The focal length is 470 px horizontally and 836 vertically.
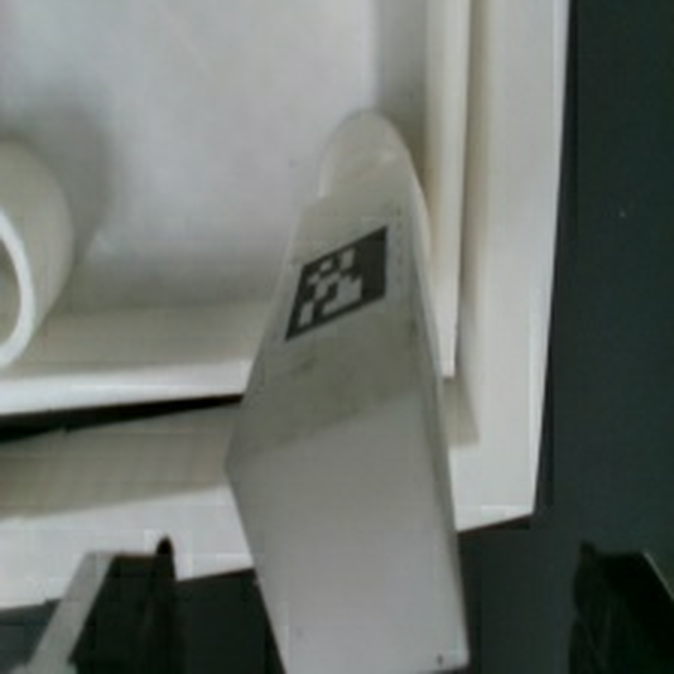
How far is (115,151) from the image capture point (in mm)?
153

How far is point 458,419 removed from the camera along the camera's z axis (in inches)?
6.33

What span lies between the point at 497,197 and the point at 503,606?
0.124m

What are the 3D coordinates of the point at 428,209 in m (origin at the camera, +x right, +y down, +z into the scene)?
(0.026, -0.021, 0.145)

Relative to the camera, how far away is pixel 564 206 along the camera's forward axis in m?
0.166

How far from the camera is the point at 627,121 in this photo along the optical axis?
0.525ft

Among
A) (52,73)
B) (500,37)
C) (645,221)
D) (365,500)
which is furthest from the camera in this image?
(645,221)

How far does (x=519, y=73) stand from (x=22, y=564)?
0.176 metres

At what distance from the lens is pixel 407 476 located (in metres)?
0.072

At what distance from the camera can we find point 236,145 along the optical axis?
154 millimetres

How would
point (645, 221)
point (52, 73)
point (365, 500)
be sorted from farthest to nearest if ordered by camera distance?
point (645, 221) → point (52, 73) → point (365, 500)

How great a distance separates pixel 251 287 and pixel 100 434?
2.60 inches

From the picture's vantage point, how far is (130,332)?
16.2 cm

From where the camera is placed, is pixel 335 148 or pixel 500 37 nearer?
pixel 500 37

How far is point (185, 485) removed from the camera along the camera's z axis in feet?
0.521

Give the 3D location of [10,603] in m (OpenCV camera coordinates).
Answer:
(-0.112, 0.052, 0.161)

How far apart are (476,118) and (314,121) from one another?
52 mm

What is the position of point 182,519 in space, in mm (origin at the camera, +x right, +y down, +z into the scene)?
(-53, 35, 157)

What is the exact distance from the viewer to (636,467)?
19.7 cm

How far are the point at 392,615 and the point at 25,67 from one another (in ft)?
0.469

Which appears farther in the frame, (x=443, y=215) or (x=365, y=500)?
(x=443, y=215)

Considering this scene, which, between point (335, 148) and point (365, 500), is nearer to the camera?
point (365, 500)

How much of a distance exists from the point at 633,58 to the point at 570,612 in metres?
0.136
